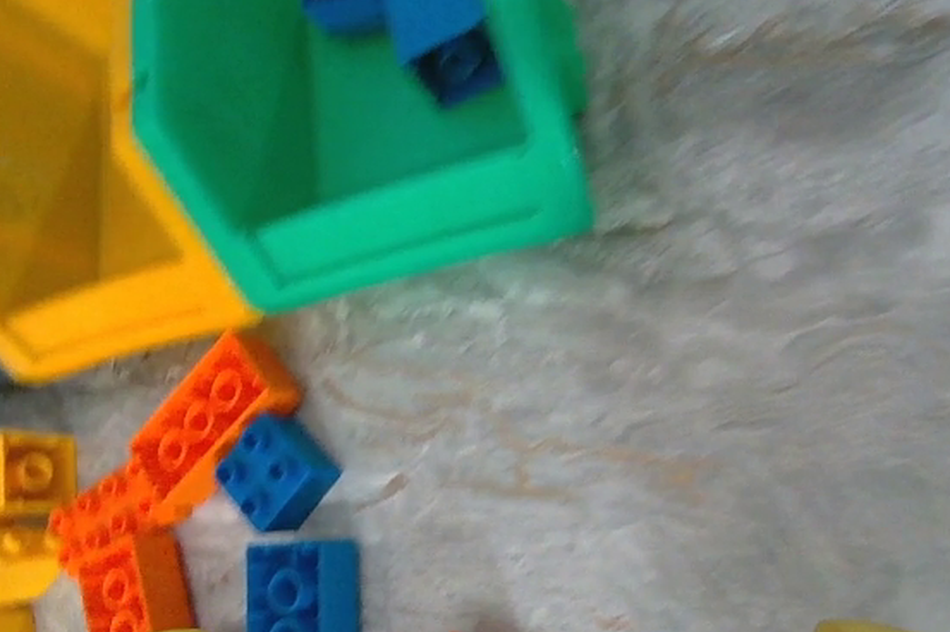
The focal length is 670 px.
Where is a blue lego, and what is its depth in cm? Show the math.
Pixel: (275, 473)
Opposite edges: (240, 439), (312, 510)
Apparent size = √((312 − 240)² + (510 − 439)²) = 101 px
True size ≈ 3.6 cm
Depth = focal length × true size ÷ apparent size = 670 × 3.6 ÷ 101 = 23.9 cm
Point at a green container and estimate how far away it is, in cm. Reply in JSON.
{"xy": [322, 172], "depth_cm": 26.1}
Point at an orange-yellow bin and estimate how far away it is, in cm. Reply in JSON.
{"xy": [81, 261], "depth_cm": 29.5}
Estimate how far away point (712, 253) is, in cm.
20.7
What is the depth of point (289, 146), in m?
0.25
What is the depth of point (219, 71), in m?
0.22
